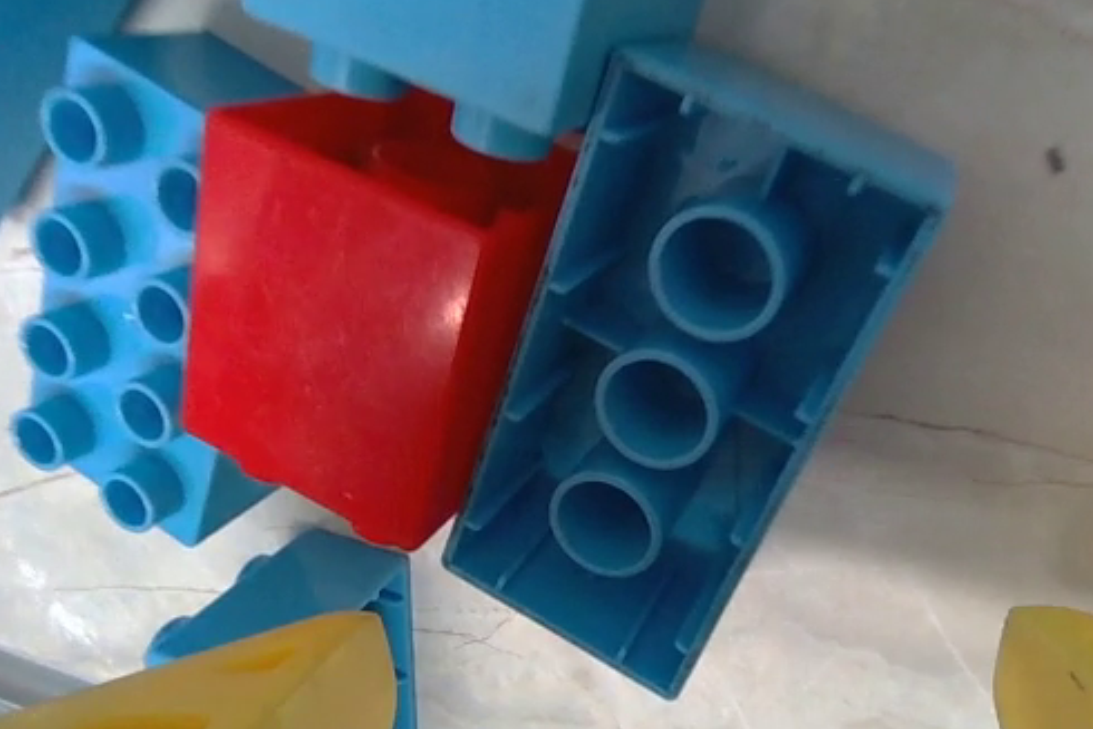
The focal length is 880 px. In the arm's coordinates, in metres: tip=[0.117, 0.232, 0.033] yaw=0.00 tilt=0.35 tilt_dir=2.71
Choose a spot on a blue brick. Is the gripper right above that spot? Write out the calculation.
Blue brick: pixel (103, 344)
Going straight down, the gripper lands at: (701, 631)
Error right in the image ≈ -0.083 m
Error up in the image ≈ 0.025 m
Image right, in the arm's axes = (cos(yaw), sin(yaw)) = (cos(0.00), sin(0.00)) = (1.000, 0.000)
Image up, in the arm's axes = (-sin(yaw), cos(yaw)) = (0.000, 1.000)
Move = error right × image right + error up × image up = -0.083 × (1.000, 0.000) + 0.025 × (0.000, 1.000) = (-0.083, 0.025) m
Goal = tip + move = (0.117, 0.232) + (-0.083, 0.025) = (0.034, 0.257) m
Distance to move = √((-0.083)² + 0.025²) = 0.087 m
Lined up (within 0.02 m)? 0.087 ≥ 0.02, so no
